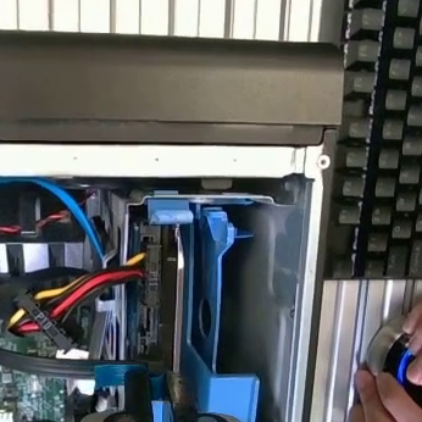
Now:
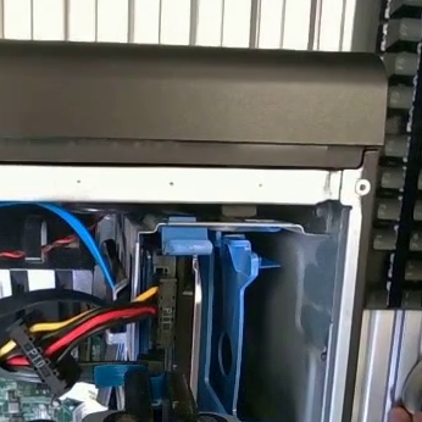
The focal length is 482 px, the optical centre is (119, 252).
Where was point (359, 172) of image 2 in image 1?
[320, 149]
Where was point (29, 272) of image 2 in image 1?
[24, 246]
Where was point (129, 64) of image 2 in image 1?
[113, 52]
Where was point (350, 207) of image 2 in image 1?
[313, 180]
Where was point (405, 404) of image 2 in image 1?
[369, 367]
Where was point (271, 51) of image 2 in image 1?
[241, 41]
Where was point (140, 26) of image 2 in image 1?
[122, 13]
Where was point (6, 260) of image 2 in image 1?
[3, 234]
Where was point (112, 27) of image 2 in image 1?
[95, 14]
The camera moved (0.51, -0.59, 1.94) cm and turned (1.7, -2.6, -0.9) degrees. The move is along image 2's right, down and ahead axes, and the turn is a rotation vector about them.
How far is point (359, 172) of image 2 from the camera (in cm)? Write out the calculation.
In image 1: (320, 149)
Lens distortion: small
With the camera's turn undone = (320, 149) rotated by (-1.7, 2.6, 0.9) degrees = (346, 165)
Shift in x = 346 - 359 = -13 px
Pixels from centre = 346 - 119 = 227 px
Depth = (focal length · move right - pixels from centre · move ahead) / shift = (482 · 0.51 - 227 · 1.94) / (-13) = (245.82 - 440.38) / (-13) = -194.56 / (-13) = 15.0 cm
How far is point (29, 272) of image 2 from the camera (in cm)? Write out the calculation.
In image 1: (24, 246)
Lens distortion: small
With the camera's turn undone = (24, 246) rotated by (-1.7, 2.6, 0.9) degrees = (47, 259)
Shift in x = 47 - 29 = 18 px
Pixels from centre = 47 - 119 = -72 px
Depth = (focal length · move right - pixels from centre · move ahead) / shift = (482 · 0.51 - (-72) · 1.94) / 18 = (245.82 - (-139.68)) / 18 = 385.5 / 18 = 21.4 cm
